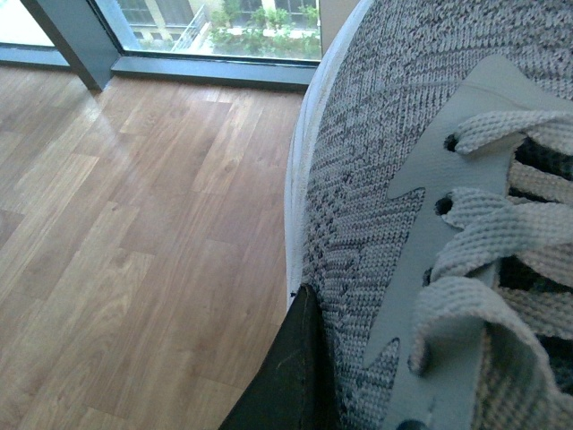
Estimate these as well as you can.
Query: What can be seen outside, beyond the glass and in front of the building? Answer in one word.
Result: Plants
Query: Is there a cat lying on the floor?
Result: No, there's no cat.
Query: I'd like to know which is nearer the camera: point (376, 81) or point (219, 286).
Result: point (376, 81)
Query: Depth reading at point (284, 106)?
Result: about 100.8 cm
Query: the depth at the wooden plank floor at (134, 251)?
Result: about 81.0 cm
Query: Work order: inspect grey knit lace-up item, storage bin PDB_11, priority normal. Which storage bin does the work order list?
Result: Bin PDB_11
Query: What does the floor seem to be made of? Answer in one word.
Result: Wood
